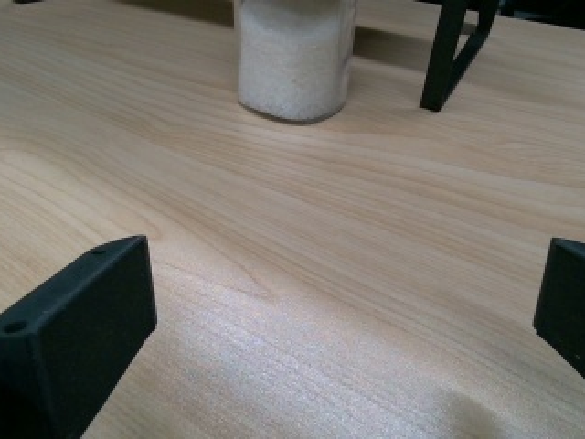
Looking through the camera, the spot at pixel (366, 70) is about 404 mm away.
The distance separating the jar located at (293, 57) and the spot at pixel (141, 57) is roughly 207 mm.
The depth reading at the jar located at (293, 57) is 272 mm.
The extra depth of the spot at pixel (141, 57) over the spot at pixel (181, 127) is 102 mm.
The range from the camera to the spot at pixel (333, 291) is 187 mm.
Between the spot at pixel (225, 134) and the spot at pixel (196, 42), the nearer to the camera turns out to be the spot at pixel (225, 134).
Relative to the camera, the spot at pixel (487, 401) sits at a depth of 148 mm.
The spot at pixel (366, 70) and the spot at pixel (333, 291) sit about 292 mm from each other.
